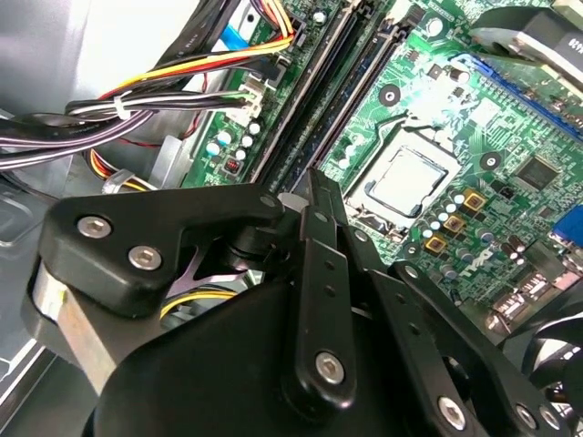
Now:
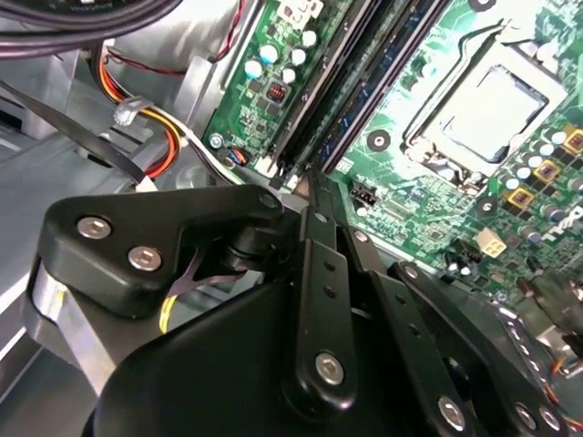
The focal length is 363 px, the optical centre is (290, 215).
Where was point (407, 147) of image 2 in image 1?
hidden
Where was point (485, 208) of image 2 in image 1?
[410, 251]
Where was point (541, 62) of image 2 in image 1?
[439, 143]
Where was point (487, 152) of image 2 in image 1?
[405, 209]
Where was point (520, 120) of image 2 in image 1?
[428, 185]
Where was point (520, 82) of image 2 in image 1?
[424, 157]
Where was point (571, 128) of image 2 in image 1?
[469, 191]
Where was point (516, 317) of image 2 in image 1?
hidden
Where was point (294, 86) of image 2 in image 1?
[247, 159]
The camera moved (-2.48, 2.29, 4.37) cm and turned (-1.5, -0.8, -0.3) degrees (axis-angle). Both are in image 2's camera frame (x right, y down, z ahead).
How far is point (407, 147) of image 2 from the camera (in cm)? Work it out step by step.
In image 1: hidden, so can't triangulate
Depth: about 18.7 cm
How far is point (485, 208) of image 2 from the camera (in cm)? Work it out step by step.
In image 1: (410, 251)
Lens distortion: small
With the camera's turn undone = (410, 251) rotated by (1.5, 0.8, 0.3) degrees = (415, 242)
Shift in x = 415 - 485 = -70 px
Pixels from centre = 415 - 290 = 125 px
Depth = (focal length * move right - pixels from centre * move ahead) / shift = (363 * (-2.48) - 125 * 4.37) / (-70) = (-900.24 - 546.25) / (-70) = -1446.49 / (-70) = 20.7 cm
